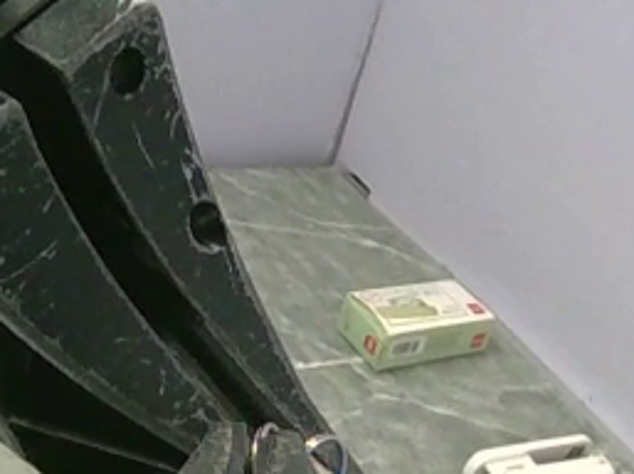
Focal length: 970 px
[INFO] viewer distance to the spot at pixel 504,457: 0.621 metres.
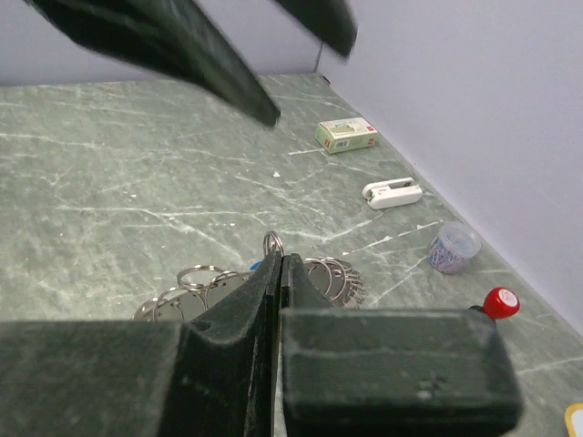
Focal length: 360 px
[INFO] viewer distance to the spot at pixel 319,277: 0.472 metres.
